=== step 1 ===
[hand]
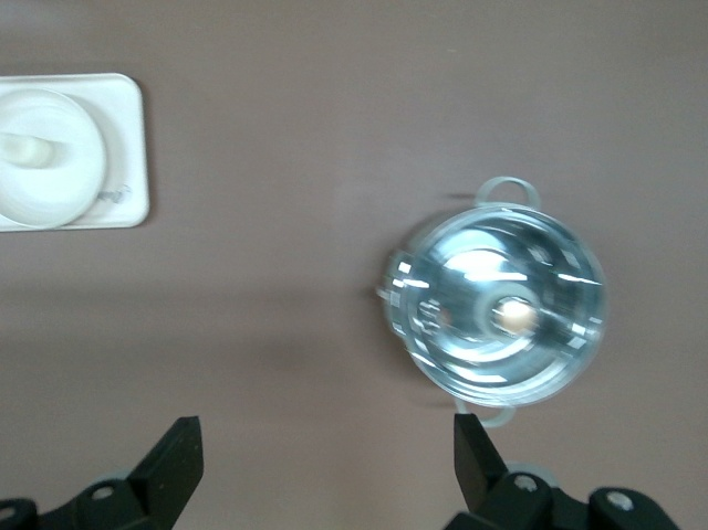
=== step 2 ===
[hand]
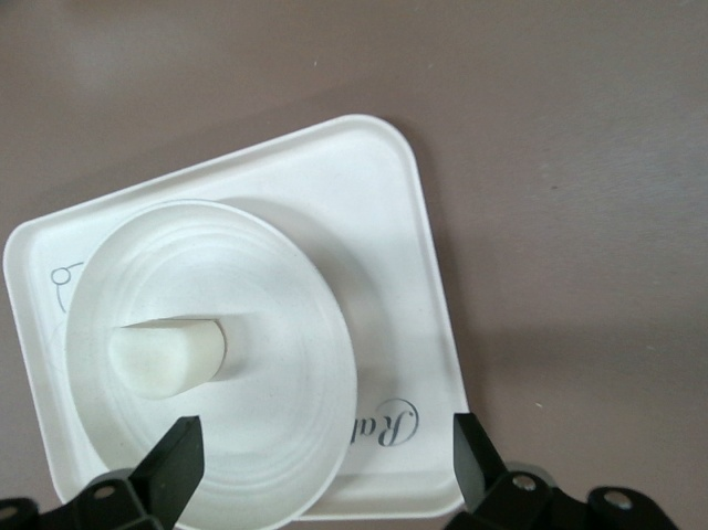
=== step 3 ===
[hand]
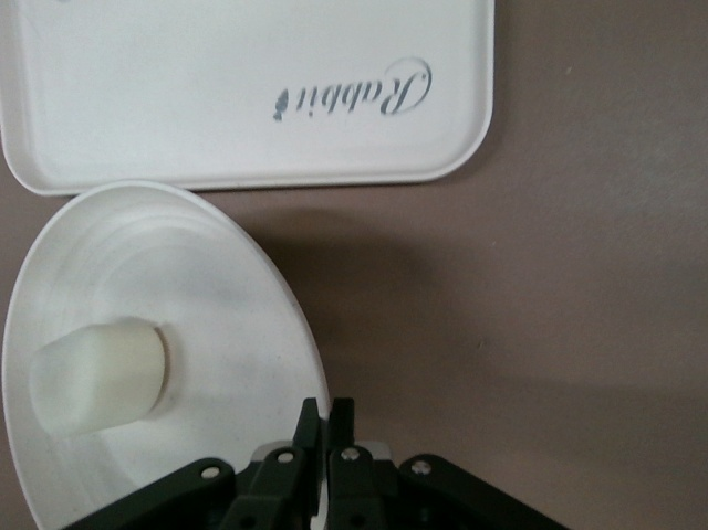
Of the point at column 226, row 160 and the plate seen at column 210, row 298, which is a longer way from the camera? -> point at column 226, row 160
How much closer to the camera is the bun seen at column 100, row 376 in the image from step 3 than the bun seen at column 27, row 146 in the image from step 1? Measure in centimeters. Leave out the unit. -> 41.7
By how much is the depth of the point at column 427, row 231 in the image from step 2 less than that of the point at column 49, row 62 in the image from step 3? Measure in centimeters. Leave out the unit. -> 5.4
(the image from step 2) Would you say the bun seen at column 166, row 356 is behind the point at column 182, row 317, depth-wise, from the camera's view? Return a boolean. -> False
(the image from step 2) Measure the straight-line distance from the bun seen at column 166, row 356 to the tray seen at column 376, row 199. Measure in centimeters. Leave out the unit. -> 14.7
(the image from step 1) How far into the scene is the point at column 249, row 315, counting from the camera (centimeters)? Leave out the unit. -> 64.7
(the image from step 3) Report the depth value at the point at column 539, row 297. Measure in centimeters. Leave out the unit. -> 21.4
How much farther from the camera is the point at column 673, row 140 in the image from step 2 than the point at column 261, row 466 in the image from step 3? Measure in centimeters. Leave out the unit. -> 8.2
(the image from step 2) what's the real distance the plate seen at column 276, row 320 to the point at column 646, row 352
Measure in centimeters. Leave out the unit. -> 19.6
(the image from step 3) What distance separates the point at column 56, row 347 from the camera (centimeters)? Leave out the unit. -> 18.4
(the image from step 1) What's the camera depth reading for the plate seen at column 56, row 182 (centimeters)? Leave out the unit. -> 63.1
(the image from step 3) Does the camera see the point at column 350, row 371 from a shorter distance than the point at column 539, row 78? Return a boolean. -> False
